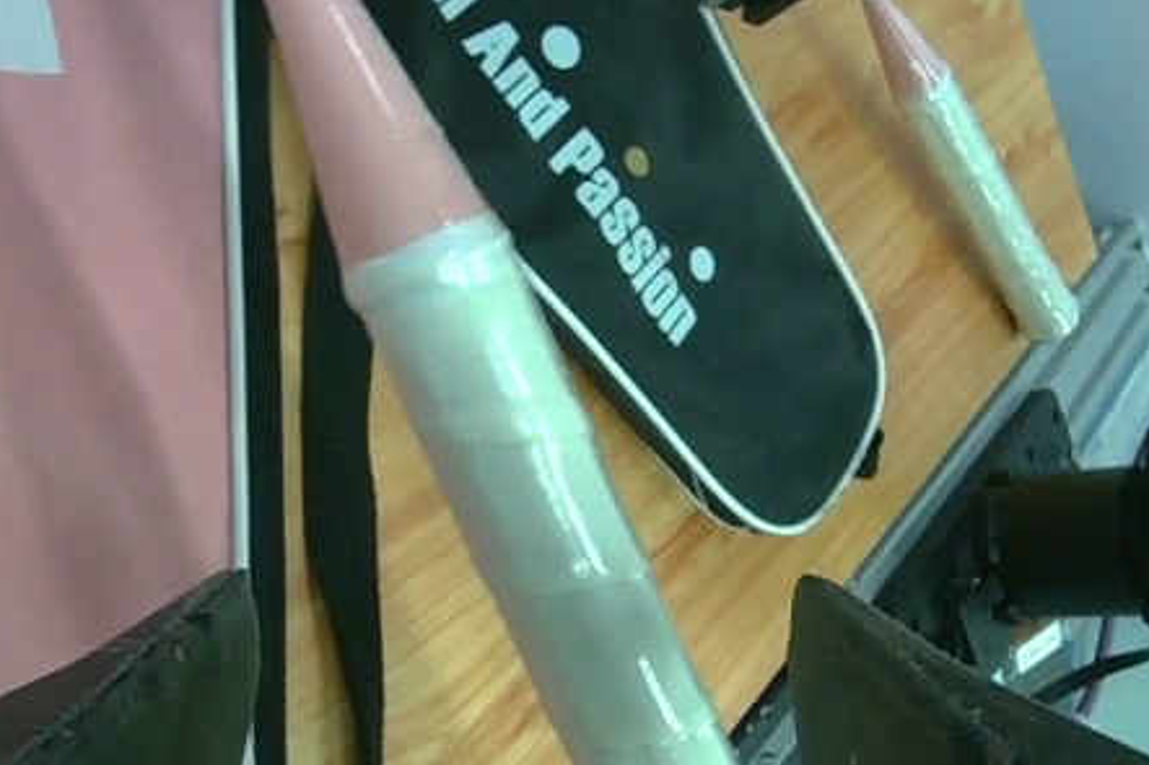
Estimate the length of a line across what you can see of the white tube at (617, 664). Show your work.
True size ≈ 2.1 cm
Opposite edges: (542, 699), (679, 637)
Size in the image = √((679 - 542)² + (699 - 637)²) = 150 px
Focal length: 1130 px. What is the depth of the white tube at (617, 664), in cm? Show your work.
Depth = focal length · true size / size in the image = 1130 · 2.1 / 150 = 15.8 cm
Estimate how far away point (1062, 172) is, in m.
0.617
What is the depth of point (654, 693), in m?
0.157
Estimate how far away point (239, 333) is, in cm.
23.1
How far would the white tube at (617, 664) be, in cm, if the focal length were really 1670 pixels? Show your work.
Depth = focal length · true size / size in the image = 1670 · 2.1 / 150 = 23.4 cm
